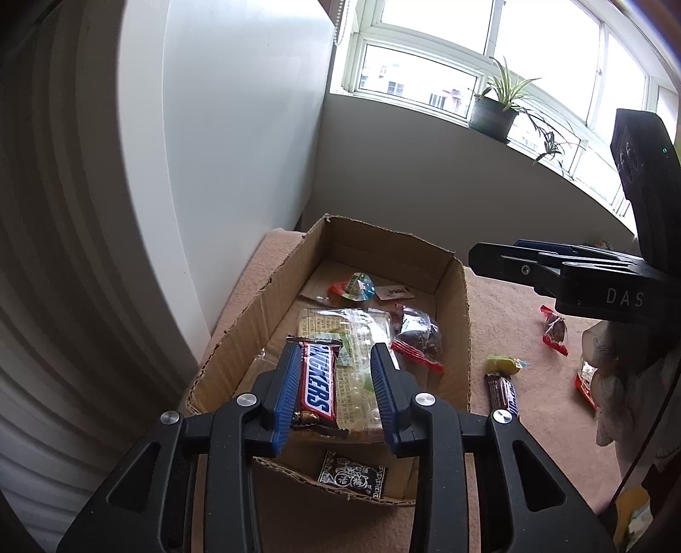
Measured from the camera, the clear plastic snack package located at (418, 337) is 8 in away.
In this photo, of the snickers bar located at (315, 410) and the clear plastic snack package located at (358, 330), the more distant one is the clear plastic snack package.
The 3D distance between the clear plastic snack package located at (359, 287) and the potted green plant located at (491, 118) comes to 28 in.
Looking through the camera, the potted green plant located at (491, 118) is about 22 in away.
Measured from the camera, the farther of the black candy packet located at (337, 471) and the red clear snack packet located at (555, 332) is the red clear snack packet.
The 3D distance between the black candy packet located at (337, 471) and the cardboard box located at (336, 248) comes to 10 in.
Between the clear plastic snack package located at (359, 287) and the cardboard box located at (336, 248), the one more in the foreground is the clear plastic snack package.
